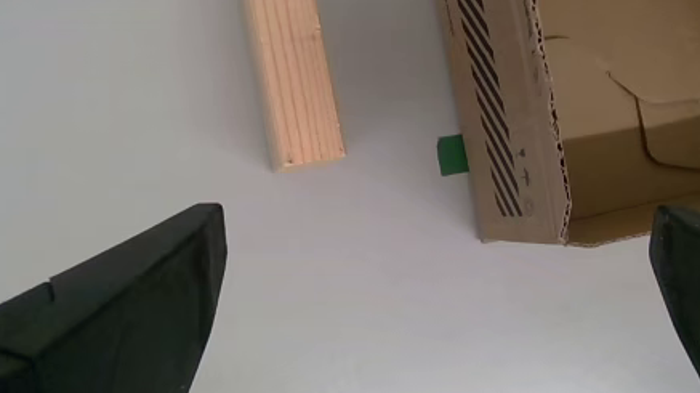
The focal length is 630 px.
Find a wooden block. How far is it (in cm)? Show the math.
Pixel: (281, 10)
Opposite edges: (255, 59), (322, 47)
Size in the image = √((322 − 255)² + (59 − 47)²) = 68 px
True size ≈ 3.7 cm
Distance = focal length × true size / size in the image = 630 × 3.7 / 68 = 34.3 cm
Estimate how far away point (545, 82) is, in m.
0.267
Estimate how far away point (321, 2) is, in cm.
41.4
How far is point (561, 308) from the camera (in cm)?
42.2
